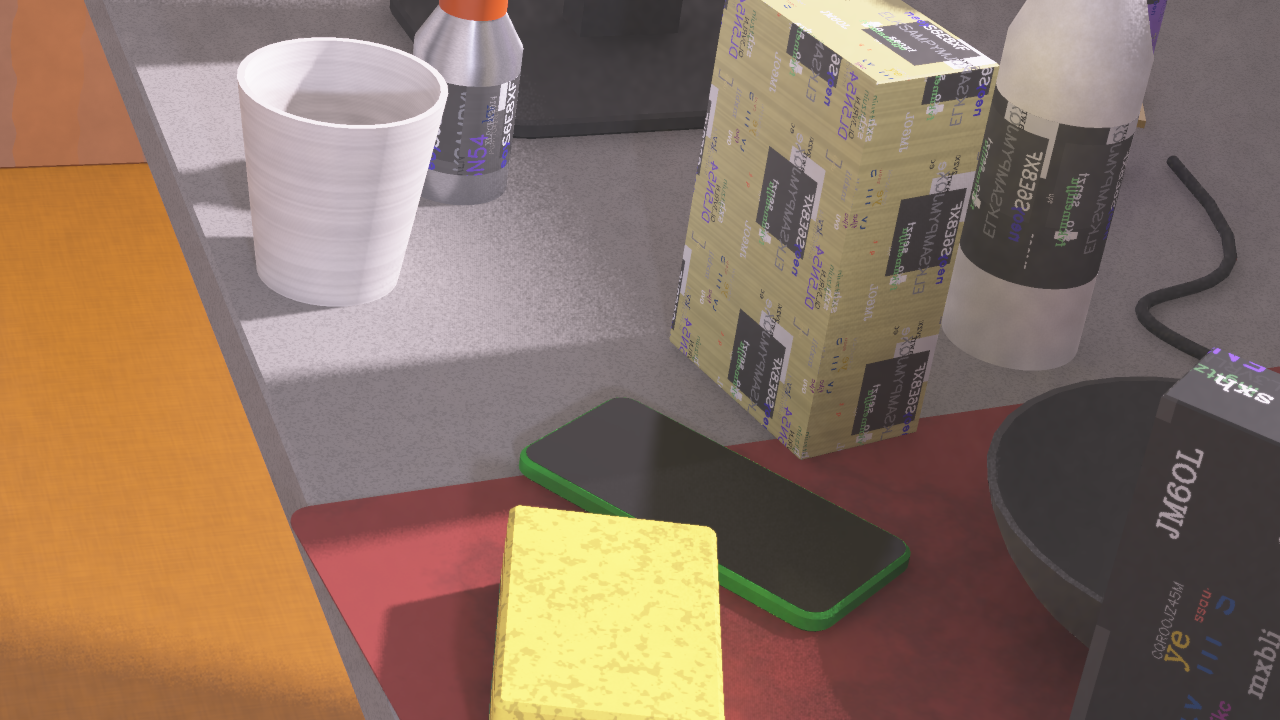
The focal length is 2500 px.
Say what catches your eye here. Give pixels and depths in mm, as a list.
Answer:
- box [829, 214]: 929 mm
- phone [729, 494]: 933 mm

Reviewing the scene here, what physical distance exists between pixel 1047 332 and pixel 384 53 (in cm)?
30.2

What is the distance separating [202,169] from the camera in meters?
1.117

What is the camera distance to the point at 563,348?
3.365ft

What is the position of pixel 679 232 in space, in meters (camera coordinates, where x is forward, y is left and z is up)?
(1.127, -0.018, 0.058)

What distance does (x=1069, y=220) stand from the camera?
102.6 centimetres

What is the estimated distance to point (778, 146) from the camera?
0.949 meters

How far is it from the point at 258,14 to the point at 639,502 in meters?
0.460

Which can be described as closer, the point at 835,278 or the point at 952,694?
the point at 952,694

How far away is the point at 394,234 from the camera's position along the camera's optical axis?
3.351 feet

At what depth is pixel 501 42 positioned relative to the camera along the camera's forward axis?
1092 millimetres

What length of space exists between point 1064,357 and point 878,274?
15.7 cm

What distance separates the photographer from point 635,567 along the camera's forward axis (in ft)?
2.756

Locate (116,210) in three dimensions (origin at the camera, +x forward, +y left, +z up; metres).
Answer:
(2.819, 0.591, 0.169)

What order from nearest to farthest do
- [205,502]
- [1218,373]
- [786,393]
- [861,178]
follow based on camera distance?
1. [1218,373]
2. [861,178]
3. [786,393]
4. [205,502]

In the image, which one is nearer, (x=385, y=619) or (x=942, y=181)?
(x=385, y=619)

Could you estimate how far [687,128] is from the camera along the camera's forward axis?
1219 millimetres

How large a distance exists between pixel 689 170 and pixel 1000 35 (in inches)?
10.96
